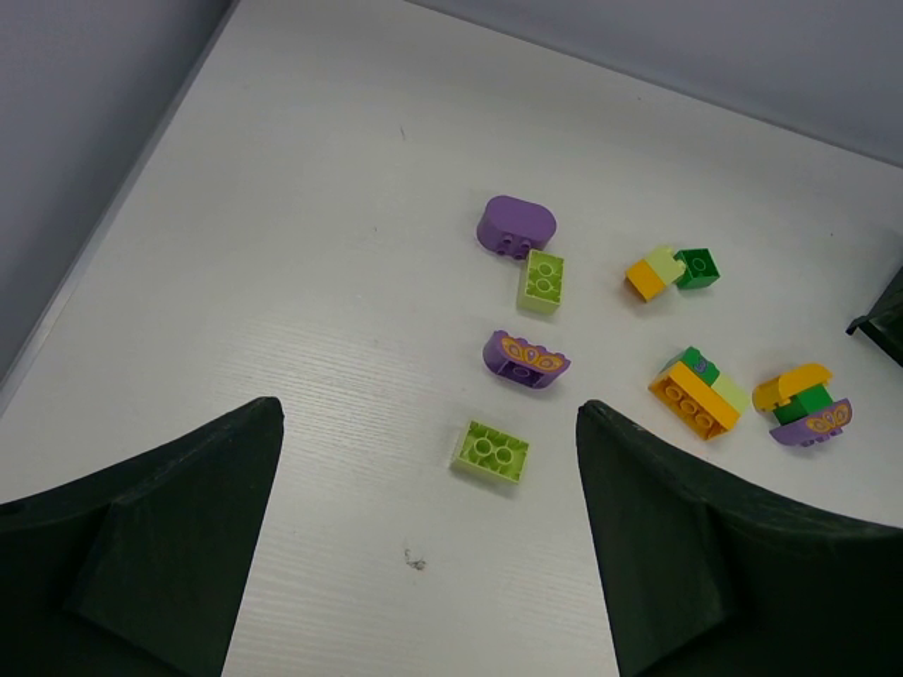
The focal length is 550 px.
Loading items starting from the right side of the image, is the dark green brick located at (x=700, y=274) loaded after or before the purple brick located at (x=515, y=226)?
before
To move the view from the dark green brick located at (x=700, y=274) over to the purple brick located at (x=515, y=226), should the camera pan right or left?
left
